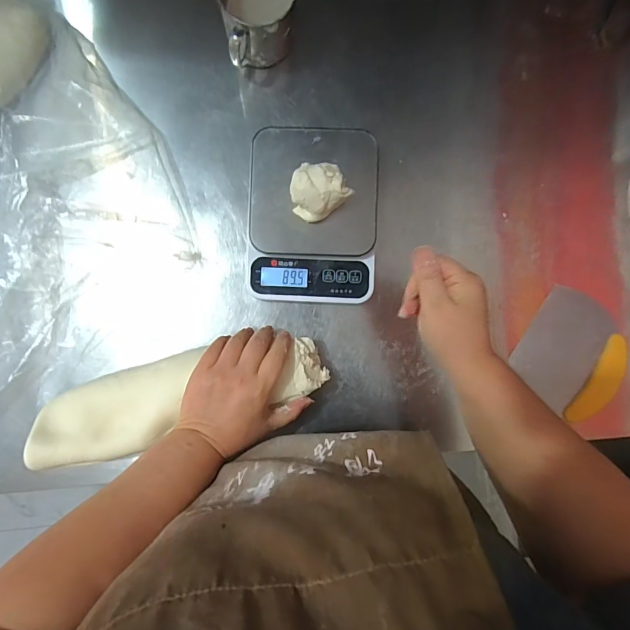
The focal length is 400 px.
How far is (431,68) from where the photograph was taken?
482 mm

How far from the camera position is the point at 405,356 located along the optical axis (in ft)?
1.57

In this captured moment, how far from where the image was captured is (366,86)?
0.48 meters

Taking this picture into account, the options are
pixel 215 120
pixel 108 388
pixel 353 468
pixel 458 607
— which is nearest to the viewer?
pixel 458 607

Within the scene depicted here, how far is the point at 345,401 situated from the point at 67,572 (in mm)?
306

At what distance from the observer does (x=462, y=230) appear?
1.574 feet

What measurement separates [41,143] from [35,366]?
250 millimetres

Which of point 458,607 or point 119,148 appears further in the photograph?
point 119,148

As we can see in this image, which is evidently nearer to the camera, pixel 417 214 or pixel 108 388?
pixel 108 388

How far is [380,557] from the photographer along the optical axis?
0.588 feet

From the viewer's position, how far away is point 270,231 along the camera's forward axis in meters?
0.43

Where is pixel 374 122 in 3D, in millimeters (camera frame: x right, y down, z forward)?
(70, -231, 476)

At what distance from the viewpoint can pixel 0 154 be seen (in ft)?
1.20

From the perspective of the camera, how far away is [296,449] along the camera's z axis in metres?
0.33

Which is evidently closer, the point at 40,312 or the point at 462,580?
the point at 462,580

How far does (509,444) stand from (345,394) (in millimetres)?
196

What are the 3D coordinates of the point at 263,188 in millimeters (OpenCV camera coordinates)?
(-57, -140, 429)

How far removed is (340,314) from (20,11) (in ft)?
1.64

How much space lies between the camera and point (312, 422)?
474 mm

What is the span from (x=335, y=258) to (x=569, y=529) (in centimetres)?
30.5

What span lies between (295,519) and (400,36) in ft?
1.71

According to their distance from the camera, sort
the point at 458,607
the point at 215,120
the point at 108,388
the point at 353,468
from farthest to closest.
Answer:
the point at 215,120
the point at 108,388
the point at 353,468
the point at 458,607

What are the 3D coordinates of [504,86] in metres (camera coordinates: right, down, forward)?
(0.228, -0.279, 0.494)
